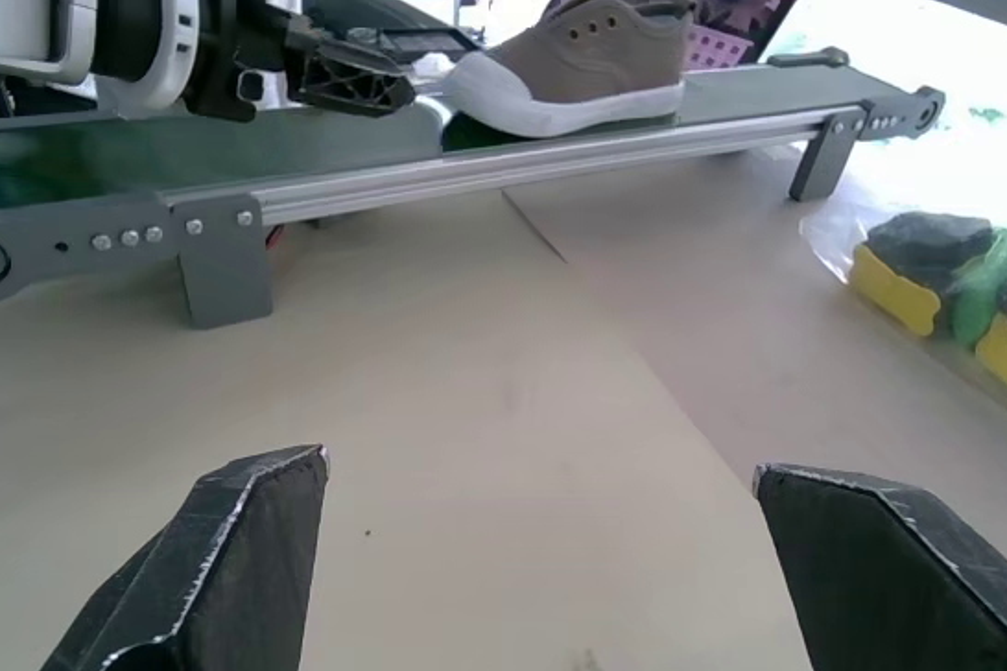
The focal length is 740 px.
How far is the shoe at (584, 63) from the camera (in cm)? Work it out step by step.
Real size ~ 13.8 cm
Edge pixels: (444, 90), (685, 45)
Size in the image = sqrt((685 - 444)**2 + (90 - 45)**2) = 245 px
Distance = focal length * real size / size in the image = 740 * 13.8 / 245 = 41.7 cm
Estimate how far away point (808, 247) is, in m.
0.52
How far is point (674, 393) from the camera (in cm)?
38.0
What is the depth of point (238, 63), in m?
0.29
